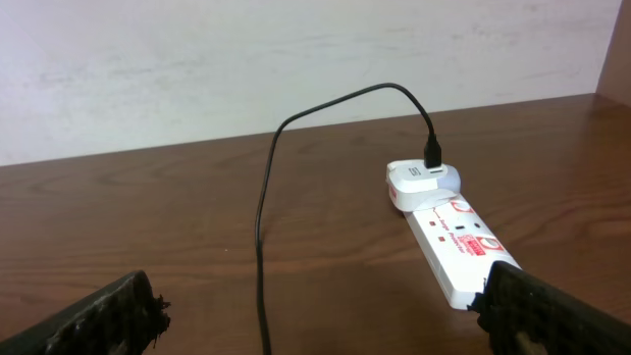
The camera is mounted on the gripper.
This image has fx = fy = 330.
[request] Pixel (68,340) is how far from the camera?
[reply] The depth is 0.063 metres.
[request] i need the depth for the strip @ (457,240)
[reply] 0.309 metres.
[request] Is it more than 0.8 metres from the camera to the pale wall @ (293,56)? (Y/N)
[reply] N
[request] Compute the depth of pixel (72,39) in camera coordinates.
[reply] 0.521 metres, roughly.
